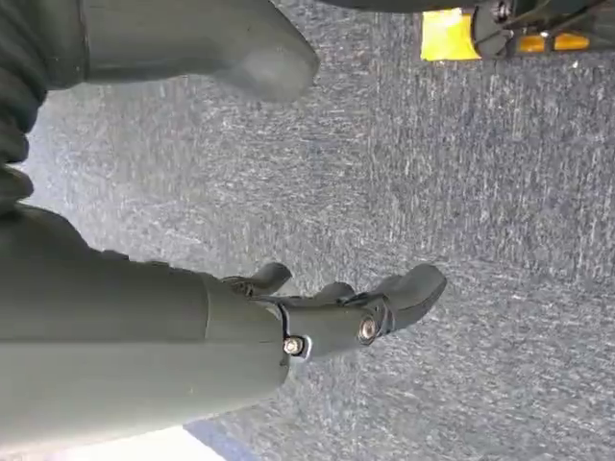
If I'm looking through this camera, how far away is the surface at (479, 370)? Looks like 0.616 metres.
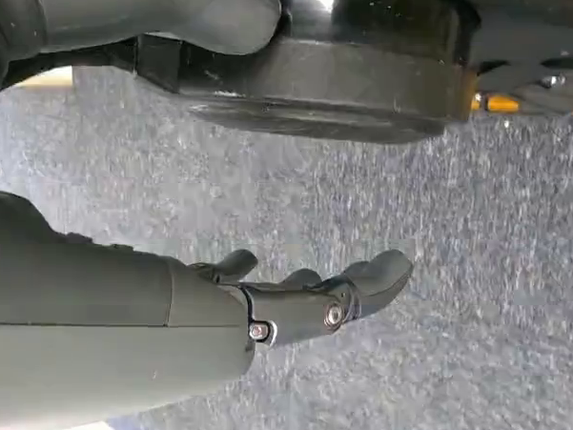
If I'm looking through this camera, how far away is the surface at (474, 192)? Looks like 0.542 metres.
